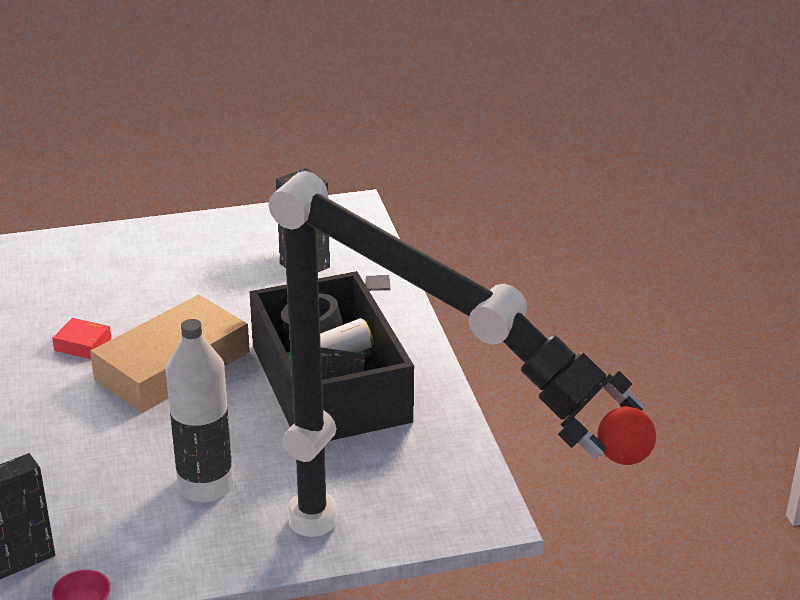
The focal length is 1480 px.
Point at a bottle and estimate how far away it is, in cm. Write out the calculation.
Location: (199, 417)
Opposite edges: (170, 412), (227, 408)
Size in the image = √((227 - 170)² + (412 - 408)²) = 57 px
True size ≈ 8.7 cm
Depth = focal length · true size / size in the image = 1480 · 8.7 / 57 = 225.9 cm
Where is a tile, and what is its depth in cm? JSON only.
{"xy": [378, 282], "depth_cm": 283.0}
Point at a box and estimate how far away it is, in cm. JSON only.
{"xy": [153, 345], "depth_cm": 255.7}
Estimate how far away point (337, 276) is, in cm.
263.7
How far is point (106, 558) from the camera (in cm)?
221.5
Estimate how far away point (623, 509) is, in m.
3.480
